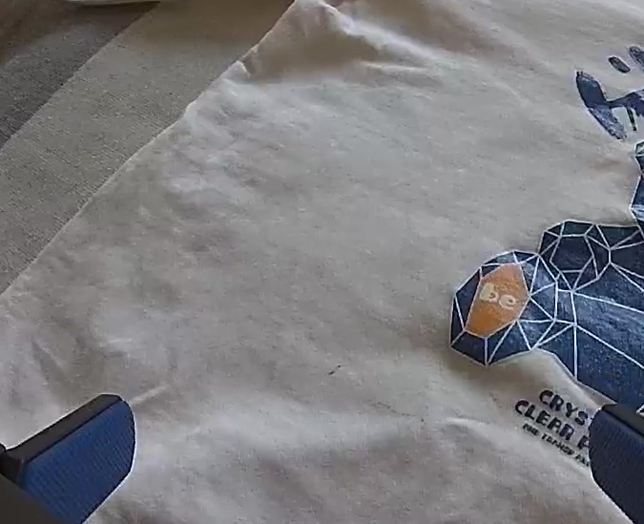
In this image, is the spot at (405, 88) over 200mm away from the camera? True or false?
True.
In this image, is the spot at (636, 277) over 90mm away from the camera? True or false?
True.
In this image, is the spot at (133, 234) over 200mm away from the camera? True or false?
True.
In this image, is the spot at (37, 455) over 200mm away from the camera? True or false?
False.
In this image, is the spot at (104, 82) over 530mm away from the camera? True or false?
False.
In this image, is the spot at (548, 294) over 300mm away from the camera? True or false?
False.
